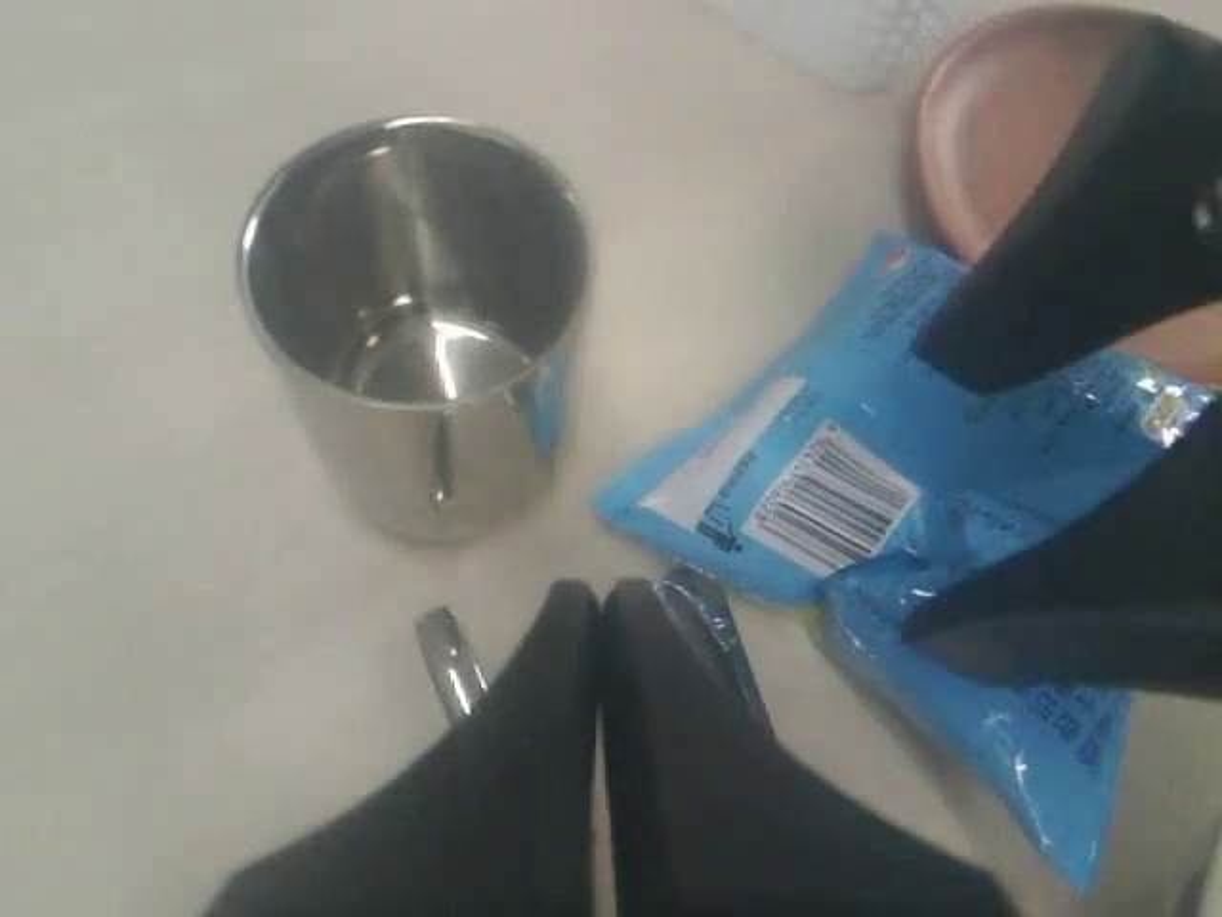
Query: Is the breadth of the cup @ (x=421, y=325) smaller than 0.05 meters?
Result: No.
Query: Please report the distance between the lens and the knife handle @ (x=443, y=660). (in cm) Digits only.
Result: 21.8
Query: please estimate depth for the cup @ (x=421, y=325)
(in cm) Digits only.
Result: 23.7
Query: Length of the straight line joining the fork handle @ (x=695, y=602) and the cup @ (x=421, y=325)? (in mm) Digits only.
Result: 97
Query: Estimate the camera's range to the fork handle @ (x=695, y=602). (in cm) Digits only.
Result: 22.8
